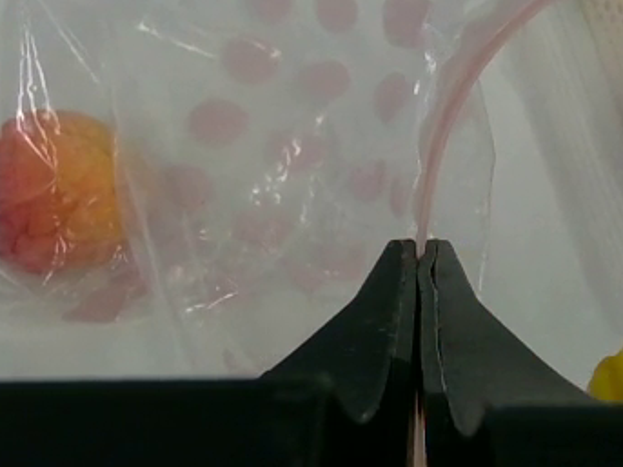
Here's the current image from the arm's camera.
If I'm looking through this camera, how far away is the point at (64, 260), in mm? Roughly 311mm from the viewpoint.
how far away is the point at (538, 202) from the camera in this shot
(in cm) It's 40cm away.
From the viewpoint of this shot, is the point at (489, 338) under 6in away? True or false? true
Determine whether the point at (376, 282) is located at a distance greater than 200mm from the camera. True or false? false
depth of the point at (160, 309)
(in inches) Roughly 13in.
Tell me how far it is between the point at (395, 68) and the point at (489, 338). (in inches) Approximately 13in.
